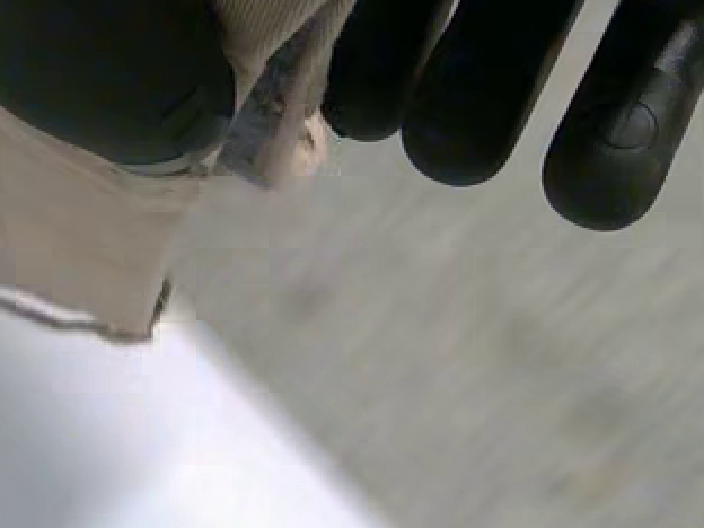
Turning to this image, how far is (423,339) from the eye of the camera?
1.951 feet

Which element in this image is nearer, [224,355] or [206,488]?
[206,488]

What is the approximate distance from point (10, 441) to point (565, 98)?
14.71 inches

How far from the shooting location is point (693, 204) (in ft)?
1.792

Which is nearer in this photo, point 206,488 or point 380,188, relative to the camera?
point 206,488

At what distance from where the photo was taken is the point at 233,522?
479 millimetres

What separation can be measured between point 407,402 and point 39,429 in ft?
0.860

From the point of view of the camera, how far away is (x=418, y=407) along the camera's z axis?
23.65 inches

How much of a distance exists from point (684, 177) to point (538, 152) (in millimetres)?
89

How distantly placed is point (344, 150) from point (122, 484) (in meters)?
0.264

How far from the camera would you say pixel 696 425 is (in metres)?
0.562

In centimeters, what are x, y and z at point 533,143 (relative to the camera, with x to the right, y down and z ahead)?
(11.5, -7.7, 56.3)

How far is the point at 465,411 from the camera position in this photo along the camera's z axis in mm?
594

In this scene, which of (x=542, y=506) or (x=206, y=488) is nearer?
(x=206, y=488)

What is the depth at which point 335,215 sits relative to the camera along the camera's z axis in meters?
0.599

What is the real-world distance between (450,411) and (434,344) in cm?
4.6

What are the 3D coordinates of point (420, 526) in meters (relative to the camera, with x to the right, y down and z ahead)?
(0.046, 0.175, 0.610)

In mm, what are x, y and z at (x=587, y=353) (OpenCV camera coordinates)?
(149, 56, 572)

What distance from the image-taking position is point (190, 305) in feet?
2.066

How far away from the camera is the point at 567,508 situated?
0.586 meters

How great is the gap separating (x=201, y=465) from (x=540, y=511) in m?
0.230
